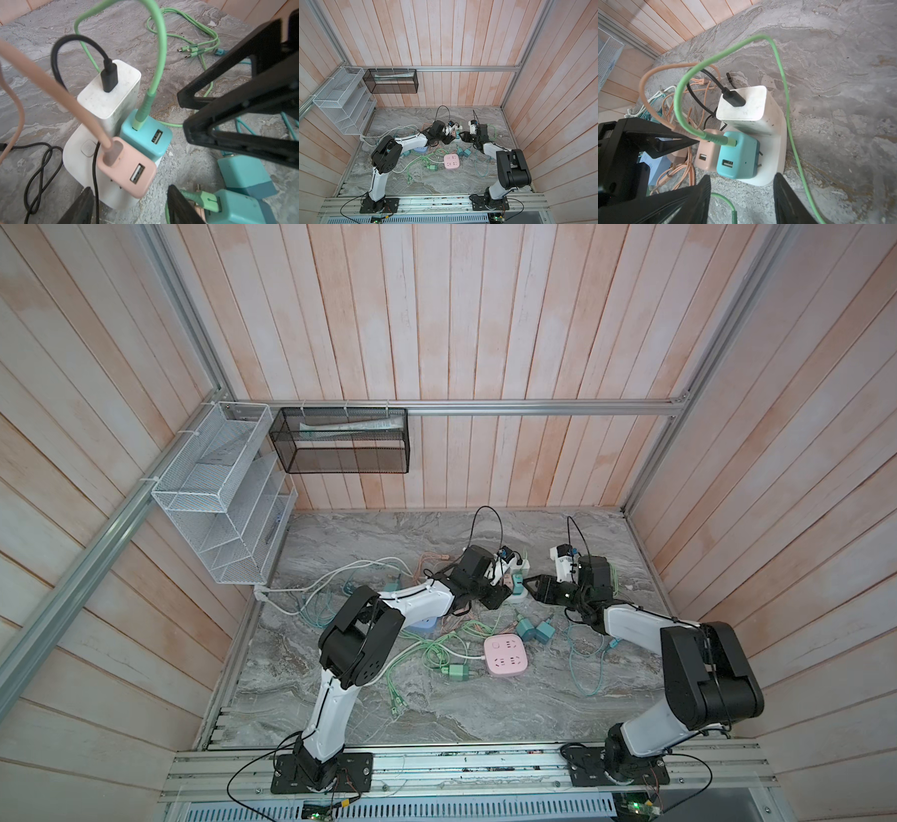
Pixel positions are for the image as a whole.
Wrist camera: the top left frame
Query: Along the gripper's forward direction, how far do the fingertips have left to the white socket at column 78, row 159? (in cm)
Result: 4 cm.
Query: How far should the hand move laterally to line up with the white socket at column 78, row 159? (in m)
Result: 0.05 m left.
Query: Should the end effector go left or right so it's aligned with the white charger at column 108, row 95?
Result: Left.
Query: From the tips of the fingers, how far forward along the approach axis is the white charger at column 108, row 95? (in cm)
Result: 4 cm.
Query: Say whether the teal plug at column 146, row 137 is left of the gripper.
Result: No.
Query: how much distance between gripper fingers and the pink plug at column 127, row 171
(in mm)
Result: 16 mm.
